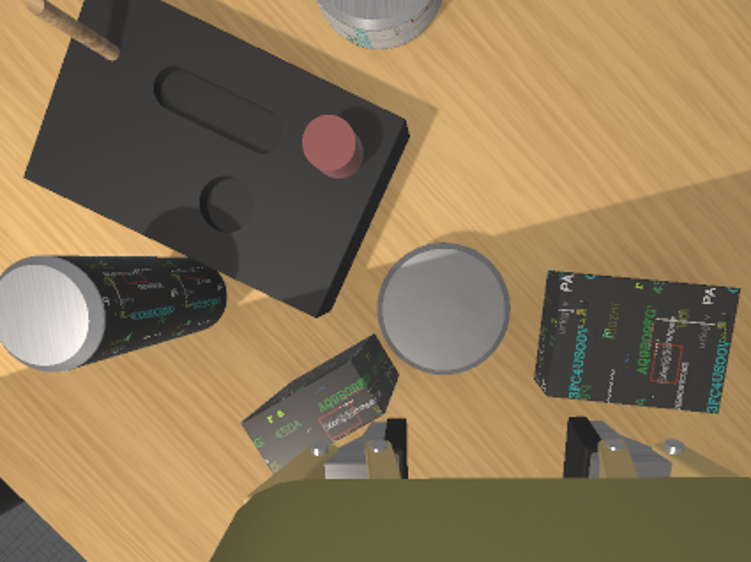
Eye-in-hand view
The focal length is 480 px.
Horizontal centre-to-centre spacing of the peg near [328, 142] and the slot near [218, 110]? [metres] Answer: 0.077
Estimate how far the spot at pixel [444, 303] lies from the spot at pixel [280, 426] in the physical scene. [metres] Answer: 0.122
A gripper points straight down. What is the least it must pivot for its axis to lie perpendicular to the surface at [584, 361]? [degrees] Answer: 0
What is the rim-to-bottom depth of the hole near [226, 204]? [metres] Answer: 0.010
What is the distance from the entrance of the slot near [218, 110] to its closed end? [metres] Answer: 0.008
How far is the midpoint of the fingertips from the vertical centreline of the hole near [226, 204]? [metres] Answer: 0.171
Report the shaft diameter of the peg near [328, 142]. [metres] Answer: 0.029
